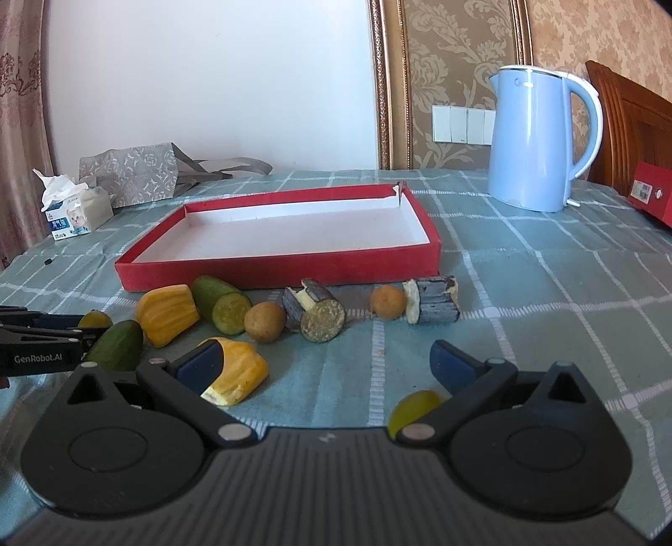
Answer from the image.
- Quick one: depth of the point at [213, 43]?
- ~68.1 cm
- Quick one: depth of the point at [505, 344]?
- ~19.0 cm
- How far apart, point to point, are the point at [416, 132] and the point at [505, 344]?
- ~61.5 cm
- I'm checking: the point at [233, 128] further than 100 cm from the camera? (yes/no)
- no
